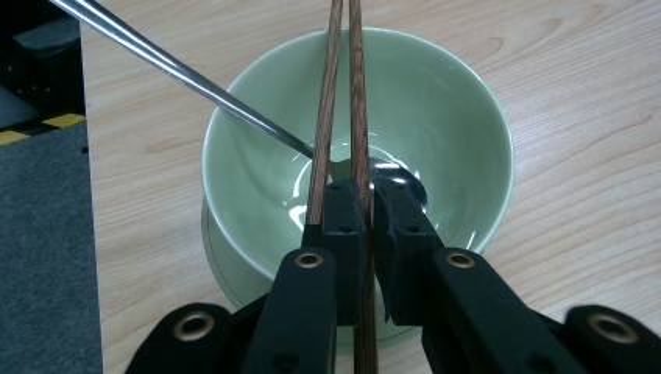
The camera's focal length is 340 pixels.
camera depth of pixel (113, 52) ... 25.6 cm
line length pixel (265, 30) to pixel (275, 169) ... 13.6 cm
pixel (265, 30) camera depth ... 25.8 cm
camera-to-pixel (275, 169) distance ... 18.2 cm
